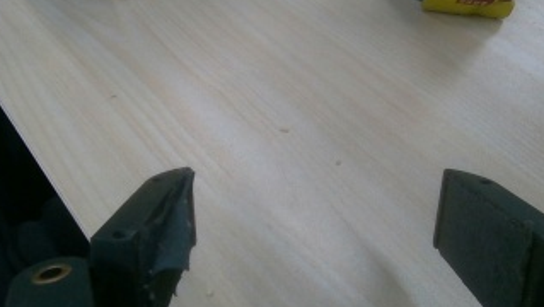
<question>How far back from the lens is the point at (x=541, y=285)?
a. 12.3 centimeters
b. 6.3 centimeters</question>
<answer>b</answer>
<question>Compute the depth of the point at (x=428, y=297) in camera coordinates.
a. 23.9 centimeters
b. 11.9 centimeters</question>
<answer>b</answer>
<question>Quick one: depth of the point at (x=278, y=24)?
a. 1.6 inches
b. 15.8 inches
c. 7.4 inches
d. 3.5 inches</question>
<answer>c</answer>
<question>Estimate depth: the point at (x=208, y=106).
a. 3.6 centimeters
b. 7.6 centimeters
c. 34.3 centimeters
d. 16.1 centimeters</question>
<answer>d</answer>
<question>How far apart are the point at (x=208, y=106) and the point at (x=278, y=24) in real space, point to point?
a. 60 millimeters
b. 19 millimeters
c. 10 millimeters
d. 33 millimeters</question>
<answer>a</answer>
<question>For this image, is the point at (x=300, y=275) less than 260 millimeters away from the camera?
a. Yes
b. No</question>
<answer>a</answer>
